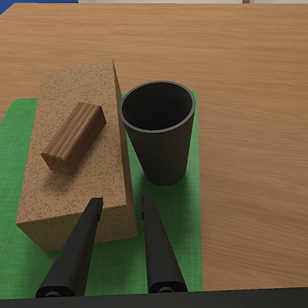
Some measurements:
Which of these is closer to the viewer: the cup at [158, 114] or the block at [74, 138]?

the block

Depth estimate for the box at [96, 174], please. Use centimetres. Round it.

about 29 centimeters

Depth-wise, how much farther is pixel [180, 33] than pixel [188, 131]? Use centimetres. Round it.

about 28 centimeters

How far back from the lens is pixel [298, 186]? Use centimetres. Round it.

about 34 centimeters

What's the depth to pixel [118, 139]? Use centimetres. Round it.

about 32 centimeters

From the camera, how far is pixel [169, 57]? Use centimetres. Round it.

about 52 centimeters

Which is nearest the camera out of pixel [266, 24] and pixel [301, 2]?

pixel [266, 24]

